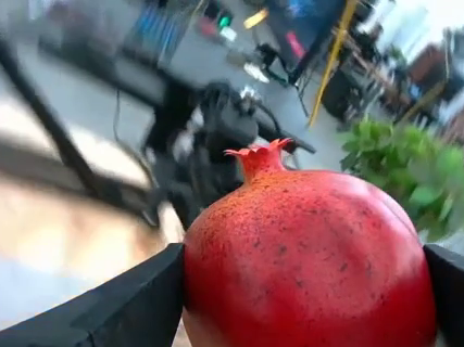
Operator: Is the red pomegranate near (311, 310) within a radius of 1.8 cm around the gripper fingertips?
Robot: no
